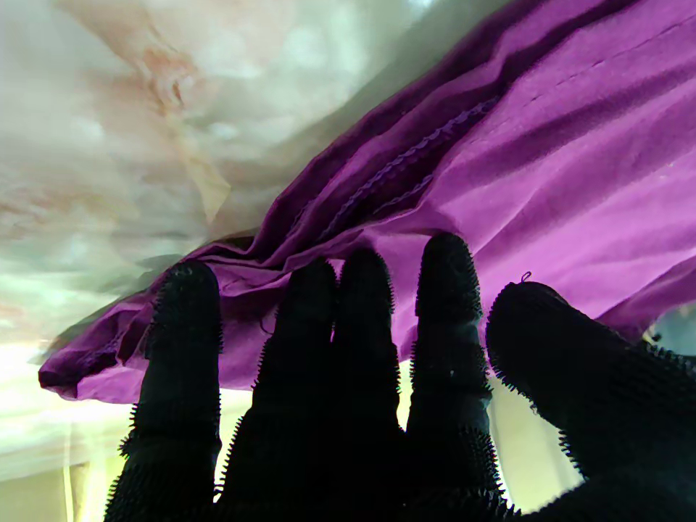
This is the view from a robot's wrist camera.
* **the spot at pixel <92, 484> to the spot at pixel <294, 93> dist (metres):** 0.614
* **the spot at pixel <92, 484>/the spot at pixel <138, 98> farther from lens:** spot at pixel <92, 484>
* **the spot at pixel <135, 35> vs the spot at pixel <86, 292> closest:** spot at pixel <135, 35>
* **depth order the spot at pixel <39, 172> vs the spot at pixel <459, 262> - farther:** spot at pixel <459, 262>
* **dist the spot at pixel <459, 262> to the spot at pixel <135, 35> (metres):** 0.088
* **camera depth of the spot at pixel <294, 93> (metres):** 0.079
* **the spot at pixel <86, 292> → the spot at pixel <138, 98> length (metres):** 0.081
